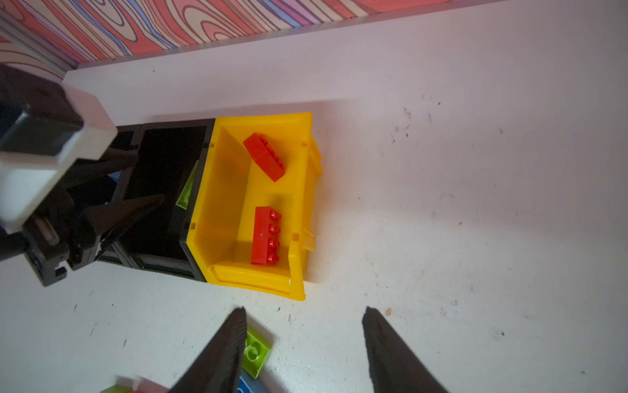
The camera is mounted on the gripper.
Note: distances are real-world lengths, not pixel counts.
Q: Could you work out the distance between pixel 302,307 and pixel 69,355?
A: It's about 369 millimetres.
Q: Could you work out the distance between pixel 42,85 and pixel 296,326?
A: It's about 273 millimetres.
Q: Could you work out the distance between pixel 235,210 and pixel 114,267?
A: It's about 234 millimetres.
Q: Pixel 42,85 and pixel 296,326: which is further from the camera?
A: It would be pixel 296,326.
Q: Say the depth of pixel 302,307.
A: I'd estimate 257 millimetres.
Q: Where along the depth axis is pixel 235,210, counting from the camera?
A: 291 millimetres, roughly.
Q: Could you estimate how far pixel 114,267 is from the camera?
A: Pixel 114,267 sits about 350 millimetres away.
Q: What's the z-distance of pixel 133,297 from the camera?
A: Close to 325 millimetres.
